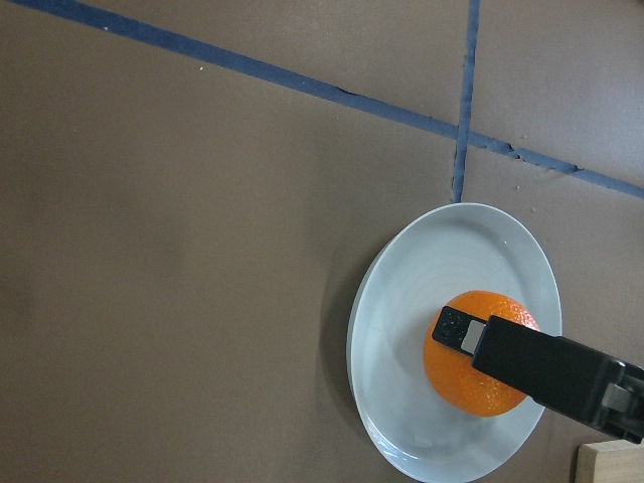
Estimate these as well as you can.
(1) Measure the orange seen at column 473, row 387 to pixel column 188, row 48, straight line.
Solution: 252 mm
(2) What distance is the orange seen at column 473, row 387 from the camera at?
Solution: 280 mm
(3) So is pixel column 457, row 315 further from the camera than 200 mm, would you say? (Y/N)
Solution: Y
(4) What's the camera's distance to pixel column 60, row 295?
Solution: 223 mm
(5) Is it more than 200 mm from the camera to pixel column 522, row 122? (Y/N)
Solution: Y
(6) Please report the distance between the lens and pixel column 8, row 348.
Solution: 214 mm
